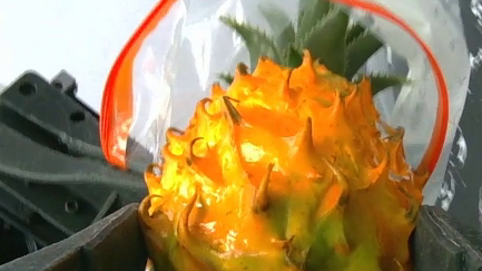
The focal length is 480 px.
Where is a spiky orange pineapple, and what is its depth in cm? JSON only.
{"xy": [278, 210], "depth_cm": 11.9}
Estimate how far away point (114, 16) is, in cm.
64.5
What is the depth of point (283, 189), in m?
0.120
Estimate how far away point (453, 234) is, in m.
0.115
